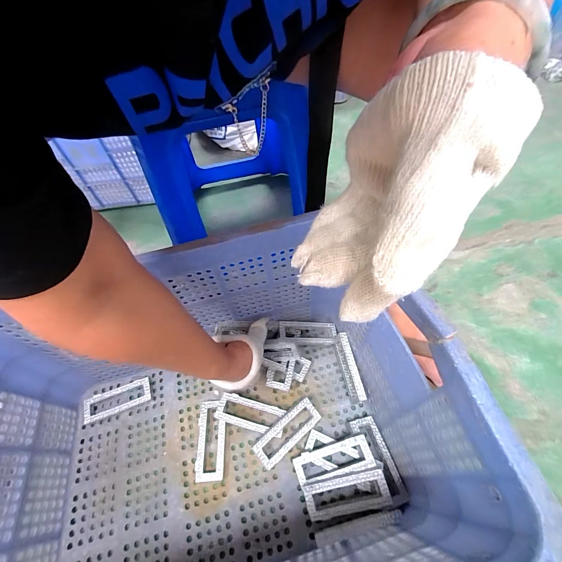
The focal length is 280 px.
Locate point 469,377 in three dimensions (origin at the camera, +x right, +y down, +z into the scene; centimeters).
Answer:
(15.2, 7.8, 22.7)

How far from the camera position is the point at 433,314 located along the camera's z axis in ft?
0.85

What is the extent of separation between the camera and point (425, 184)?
0.11m

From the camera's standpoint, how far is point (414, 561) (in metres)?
0.23

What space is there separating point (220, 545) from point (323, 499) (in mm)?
152

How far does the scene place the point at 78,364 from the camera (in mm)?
444

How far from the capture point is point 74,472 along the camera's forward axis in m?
0.44

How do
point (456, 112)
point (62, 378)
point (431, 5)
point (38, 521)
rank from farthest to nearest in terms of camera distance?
point (62, 378), point (38, 521), point (431, 5), point (456, 112)

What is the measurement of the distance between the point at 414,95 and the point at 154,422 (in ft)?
1.83

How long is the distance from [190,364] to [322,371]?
0.28 meters

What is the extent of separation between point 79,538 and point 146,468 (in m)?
0.11

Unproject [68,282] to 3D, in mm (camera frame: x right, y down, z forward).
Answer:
(-136, 1, 179)

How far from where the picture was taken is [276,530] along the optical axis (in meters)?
0.39

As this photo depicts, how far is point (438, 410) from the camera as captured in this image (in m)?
0.27

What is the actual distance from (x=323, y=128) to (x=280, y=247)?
15.0 cm

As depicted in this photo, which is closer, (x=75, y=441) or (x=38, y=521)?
(x=38, y=521)

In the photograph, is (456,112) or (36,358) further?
(36,358)

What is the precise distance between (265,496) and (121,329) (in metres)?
0.36

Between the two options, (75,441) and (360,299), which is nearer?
(360,299)

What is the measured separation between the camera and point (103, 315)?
20.9 centimetres

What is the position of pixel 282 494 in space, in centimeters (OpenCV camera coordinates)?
(0.2, 31.5, 41.4)

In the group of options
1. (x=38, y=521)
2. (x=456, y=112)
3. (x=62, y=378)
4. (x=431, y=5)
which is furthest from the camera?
(x=62, y=378)

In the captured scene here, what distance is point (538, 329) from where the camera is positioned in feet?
1.77
